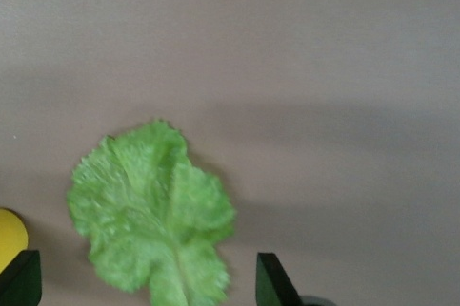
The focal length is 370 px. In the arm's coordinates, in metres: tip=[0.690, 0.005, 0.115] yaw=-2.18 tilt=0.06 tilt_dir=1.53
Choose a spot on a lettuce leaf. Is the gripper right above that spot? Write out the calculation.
Lettuce leaf: pixel (152, 219)
Going straight down, the gripper lands at: (167, 184)
Offset right in the image ≈ -0.011 m
Offset up in the image ≈ -0.027 m
Image right, in the arm's axes = (cos(yaw), sin(yaw)) = (cos(-2.18), sin(-2.18)) = (-0.572, -0.820)
Image up, in the arm's axes = (-sin(yaw), cos(yaw)) = (0.820, -0.572)
Move = offset right × image right + offset up × image up = -0.011 × (-0.572, -0.820) + (-0.027) × (0.820, -0.572) = (-0.016, 0.024) m
Goal = tip + move = (0.690, 0.005) + (-0.016, 0.024) = (0.674, 0.029) m
Length of the move = √((-0.016)² + 0.024²) = 0.029 m
Lined up (within 0.02 m)? 0.029 ≥ 0.02, so no
